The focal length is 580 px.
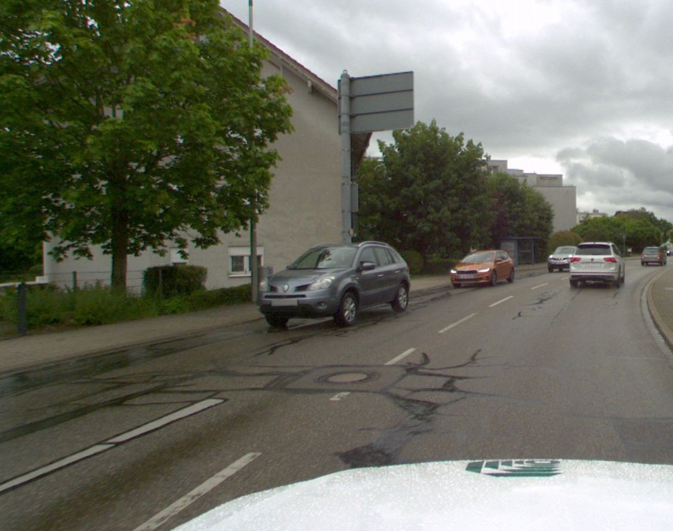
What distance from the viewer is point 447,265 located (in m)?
36.1

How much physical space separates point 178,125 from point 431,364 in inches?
373

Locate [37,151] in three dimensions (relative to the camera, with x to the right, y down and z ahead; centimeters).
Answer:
(-669, -272, 1622)

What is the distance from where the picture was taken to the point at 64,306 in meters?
14.6

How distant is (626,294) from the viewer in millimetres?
16129

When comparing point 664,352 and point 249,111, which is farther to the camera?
point 249,111

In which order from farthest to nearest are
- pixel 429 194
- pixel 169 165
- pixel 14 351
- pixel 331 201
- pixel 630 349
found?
1. pixel 429 194
2. pixel 331 201
3. pixel 169 165
4. pixel 14 351
5. pixel 630 349

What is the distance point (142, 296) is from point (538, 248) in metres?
42.0

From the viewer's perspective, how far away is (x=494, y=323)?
10900 mm

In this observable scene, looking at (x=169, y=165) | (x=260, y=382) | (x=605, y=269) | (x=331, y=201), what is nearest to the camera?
(x=260, y=382)

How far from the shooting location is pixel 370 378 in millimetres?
6800

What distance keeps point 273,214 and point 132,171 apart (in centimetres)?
1320

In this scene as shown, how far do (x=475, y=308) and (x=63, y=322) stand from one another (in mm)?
8391

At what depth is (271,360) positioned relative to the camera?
8418mm

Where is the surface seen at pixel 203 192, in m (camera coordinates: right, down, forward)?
(-2.85, -1.70, 14.84)

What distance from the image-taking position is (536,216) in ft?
151

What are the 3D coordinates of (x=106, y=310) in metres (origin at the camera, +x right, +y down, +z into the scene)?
(-4.40, 0.88, 13.74)

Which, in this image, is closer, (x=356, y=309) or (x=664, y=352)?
(x=664, y=352)

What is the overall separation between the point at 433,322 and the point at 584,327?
301 centimetres

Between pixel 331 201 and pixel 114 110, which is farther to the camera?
pixel 331 201

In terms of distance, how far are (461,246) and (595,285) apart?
1380 centimetres

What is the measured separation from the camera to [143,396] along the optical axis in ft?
22.9

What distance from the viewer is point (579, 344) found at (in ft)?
27.1
